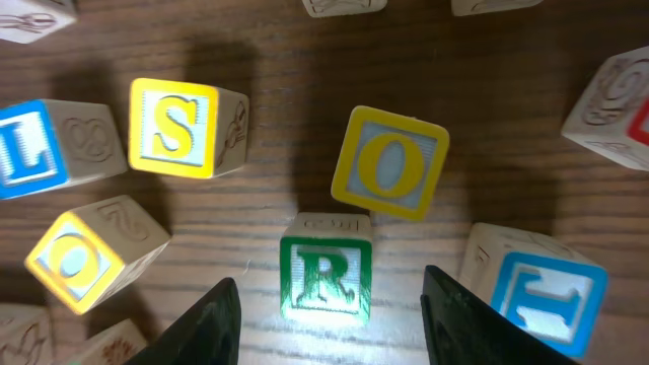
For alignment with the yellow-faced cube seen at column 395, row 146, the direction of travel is right.
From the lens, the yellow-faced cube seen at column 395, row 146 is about 4 in away.
